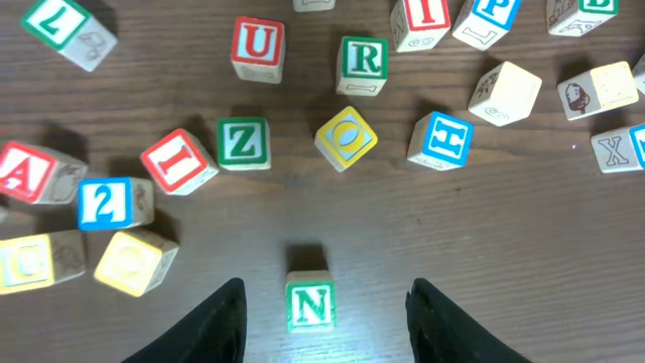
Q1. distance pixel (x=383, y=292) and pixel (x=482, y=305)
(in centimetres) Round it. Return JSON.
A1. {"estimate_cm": 8}

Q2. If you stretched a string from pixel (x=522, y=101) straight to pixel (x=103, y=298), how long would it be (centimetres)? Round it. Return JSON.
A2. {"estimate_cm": 31}

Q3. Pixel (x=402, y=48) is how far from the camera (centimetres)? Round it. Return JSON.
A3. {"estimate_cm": 24}

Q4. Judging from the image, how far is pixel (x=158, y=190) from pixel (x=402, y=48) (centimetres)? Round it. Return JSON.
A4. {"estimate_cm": 20}

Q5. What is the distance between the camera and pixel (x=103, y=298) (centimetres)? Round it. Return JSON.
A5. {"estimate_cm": 22}

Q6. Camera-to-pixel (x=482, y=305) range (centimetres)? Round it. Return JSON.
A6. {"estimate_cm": 24}

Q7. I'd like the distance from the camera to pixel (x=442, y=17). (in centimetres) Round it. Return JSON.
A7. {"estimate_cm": 22}

